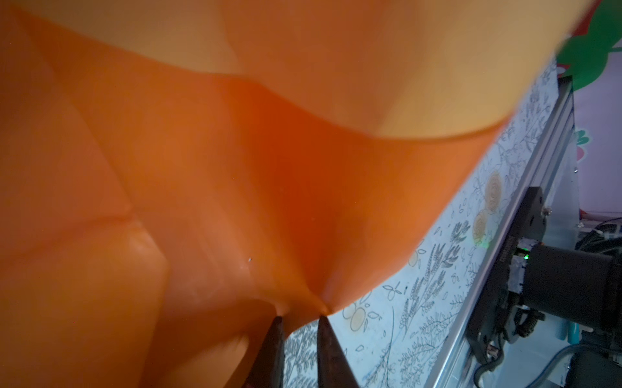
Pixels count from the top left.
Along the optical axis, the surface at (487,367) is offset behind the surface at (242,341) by 123mm.
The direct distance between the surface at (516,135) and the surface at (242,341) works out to 324mm.
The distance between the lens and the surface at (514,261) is 222mm.
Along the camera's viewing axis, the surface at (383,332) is 141mm out.
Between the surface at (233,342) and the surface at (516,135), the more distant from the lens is the surface at (516,135).
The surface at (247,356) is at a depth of 90mm.
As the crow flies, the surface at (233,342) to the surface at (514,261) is 280mm.
